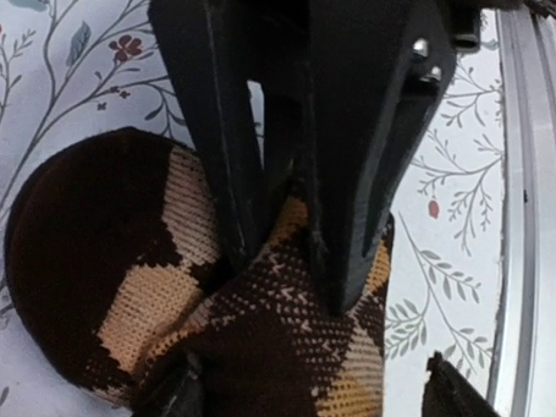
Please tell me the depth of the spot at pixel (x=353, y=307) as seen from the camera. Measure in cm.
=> About 9.8 cm.
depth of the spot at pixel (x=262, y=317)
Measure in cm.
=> 8.6 cm, roughly.
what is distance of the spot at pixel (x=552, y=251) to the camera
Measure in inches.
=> About 6.7 in.
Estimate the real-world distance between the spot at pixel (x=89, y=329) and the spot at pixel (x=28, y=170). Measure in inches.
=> Straight line: 2.6 in.
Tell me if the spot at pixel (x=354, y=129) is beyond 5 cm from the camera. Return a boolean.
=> true
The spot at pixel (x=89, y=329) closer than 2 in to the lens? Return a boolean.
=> false
